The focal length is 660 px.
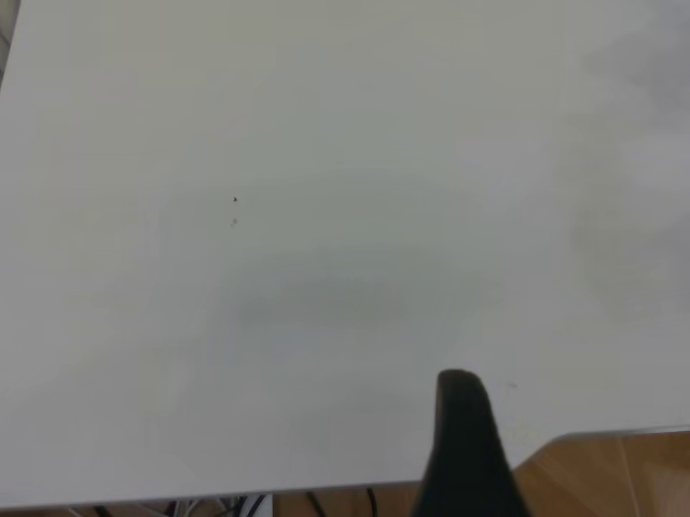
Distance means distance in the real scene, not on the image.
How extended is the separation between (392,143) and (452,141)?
0.161ft

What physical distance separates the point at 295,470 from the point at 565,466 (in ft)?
2.442

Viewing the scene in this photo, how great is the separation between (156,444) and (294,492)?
0.323 feet

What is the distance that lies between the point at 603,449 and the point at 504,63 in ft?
2.379

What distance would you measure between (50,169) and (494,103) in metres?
0.375

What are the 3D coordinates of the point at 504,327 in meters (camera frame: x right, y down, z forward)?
(0.109, 0.044, 0.476)

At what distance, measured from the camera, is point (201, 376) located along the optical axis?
1.531 ft

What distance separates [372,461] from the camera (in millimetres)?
437

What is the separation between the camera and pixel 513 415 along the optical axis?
448 mm

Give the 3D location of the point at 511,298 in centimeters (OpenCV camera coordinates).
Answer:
(11.7, 2.4, 48.5)

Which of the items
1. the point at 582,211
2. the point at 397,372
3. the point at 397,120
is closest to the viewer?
the point at 397,372

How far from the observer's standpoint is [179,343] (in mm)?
479

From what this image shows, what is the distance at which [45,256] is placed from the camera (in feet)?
1.686

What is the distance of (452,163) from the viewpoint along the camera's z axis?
1.774ft

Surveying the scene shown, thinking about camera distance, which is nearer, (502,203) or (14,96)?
(502,203)

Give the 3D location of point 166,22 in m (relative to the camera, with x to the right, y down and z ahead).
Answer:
(-0.173, -0.228, 0.620)

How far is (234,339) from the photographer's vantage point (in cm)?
47.8

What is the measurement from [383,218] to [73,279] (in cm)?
24.1

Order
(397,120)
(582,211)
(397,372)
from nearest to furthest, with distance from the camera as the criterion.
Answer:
(397,372) < (582,211) < (397,120)

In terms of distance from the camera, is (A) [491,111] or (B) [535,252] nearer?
(B) [535,252]

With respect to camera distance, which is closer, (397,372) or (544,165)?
(397,372)

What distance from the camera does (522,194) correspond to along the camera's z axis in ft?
1.722

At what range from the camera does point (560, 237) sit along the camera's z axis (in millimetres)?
507
